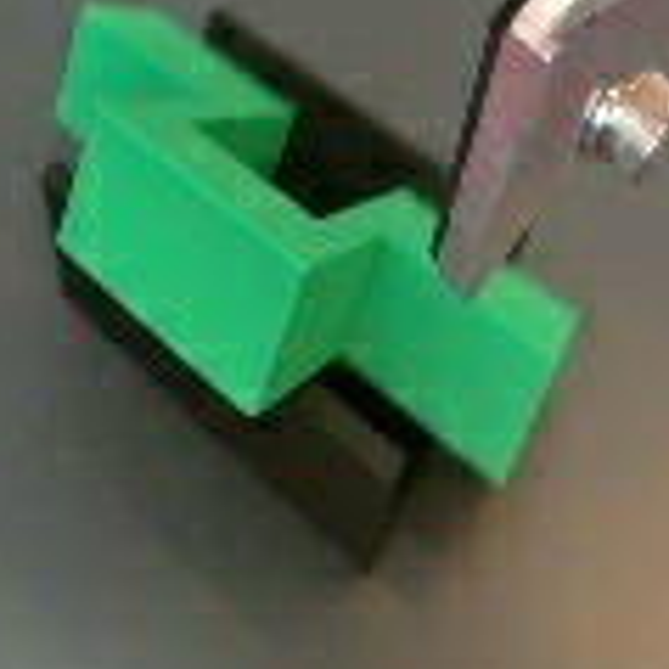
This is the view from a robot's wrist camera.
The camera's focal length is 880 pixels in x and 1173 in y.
Is the fixture at column 351, row 486 nearer the camera than the surface at column 531, row 458 is? Answer yes or no. yes
Is the surface at column 638, row 238 nearer the camera than the surface at column 148, row 514 is? Answer yes or no. no
Would the surface at column 548, row 435 be more than 20 cm from the camera in this shot? Answer yes or no. yes
Report the point-to-point distance between the surface at column 531, row 458 and the fixture at column 351, row 486. Report lengths in cm. 7.3 cm
How far from the camera would you say the surface at column 283, row 81 is? Report lengths in cm. 29.2 cm
Can you measure the surface at column 548, row 435 to the surface at column 148, row 514? Report lengths in cm. 12.5 cm
Find the distance between the surface at column 643, row 340 and the camera. Report lengths in cm. 30.7 cm
